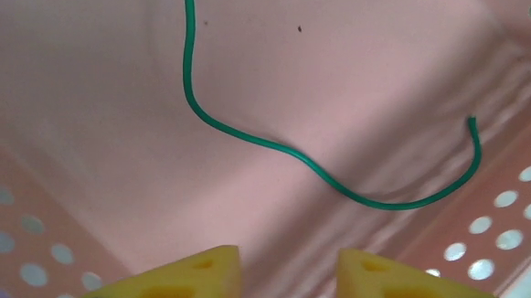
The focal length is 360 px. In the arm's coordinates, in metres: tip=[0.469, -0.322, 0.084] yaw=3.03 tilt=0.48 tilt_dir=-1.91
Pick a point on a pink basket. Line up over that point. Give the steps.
Pink basket: at (366, 22)
Where the gripper would land: (272, 215)
Error right in the picture ≈ 0.040 m
Error up in the picture ≈ 0.083 m
Picture right, in the arm's axes = (cos(yaw), sin(yaw)) = (cos(3.03), sin(3.03)) = (-0.994, 0.111)
Picture up, in the arm's axes = (-sin(yaw), cos(yaw)) = (-0.111, -0.994)
Move = error right × picture right + error up × picture up = 0.040 × (-0.994, 0.111) + 0.083 × (-0.111, -0.994) = (-0.049, -0.078) m
New position = tip + move = (0.469, -0.322) + (-0.049, -0.078) = (0.420, -0.400) m
Distance to move = √((-0.049)² + (-0.078)²) = 0.092 m
Lined up already (within 0.02 m)? 0.092 ≥ 0.02, so no
